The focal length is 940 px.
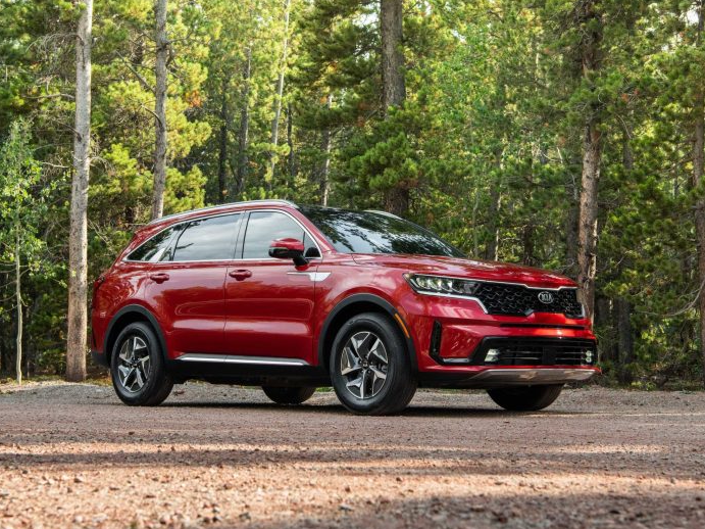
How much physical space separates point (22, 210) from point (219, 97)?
31881 millimetres

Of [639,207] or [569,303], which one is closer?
[569,303]

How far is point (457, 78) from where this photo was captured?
24.2 metres

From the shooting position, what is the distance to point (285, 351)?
9.36 m

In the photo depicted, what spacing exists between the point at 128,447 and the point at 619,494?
10.4 ft

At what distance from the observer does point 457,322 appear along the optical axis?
27.3ft

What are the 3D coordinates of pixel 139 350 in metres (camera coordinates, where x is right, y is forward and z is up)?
(-2.45, 10.77, -0.99)

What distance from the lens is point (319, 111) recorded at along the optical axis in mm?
28952

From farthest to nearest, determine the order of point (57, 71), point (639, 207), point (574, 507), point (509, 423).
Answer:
point (57, 71) > point (639, 207) > point (509, 423) > point (574, 507)

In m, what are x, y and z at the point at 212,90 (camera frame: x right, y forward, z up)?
(-7.63, 51.04, 9.50)

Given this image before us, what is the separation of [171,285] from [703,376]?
46.4 feet

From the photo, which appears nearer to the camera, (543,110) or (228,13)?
(543,110)

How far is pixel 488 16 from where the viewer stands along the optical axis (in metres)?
29.8

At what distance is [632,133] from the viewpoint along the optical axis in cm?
2147

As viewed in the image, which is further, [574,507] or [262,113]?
[262,113]

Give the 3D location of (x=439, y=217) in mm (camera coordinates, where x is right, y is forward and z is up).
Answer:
(2464, 26711, 1349)

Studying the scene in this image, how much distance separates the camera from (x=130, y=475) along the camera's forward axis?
489 centimetres

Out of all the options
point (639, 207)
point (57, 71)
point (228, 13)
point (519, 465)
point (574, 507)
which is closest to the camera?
point (574, 507)

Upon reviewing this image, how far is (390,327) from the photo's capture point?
852cm

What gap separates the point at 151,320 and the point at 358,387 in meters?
2.94

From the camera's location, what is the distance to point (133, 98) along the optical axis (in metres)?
30.9

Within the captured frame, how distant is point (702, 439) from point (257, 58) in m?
41.7

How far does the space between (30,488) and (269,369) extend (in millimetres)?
5064
